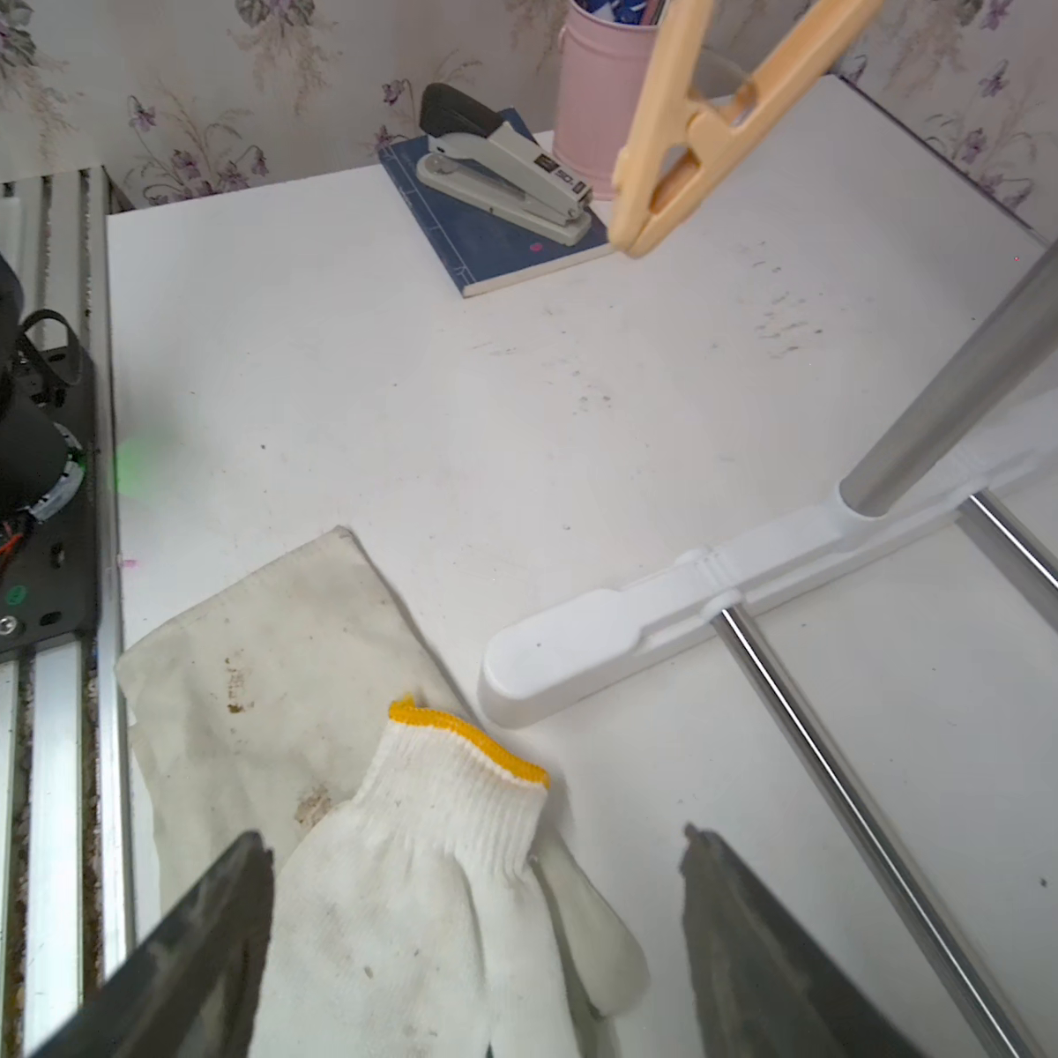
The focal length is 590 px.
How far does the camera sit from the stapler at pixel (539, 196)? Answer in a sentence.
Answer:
The stapler at pixel (539, 196) appears at a camera distance of 438mm.
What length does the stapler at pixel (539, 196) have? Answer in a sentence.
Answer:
The longest measurement of the stapler at pixel (539, 196) is around 146mm.
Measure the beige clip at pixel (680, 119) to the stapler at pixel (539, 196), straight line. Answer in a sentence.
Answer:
Measured in 3D, the distance from the beige clip at pixel (680, 119) to the stapler at pixel (539, 196) is 331mm.
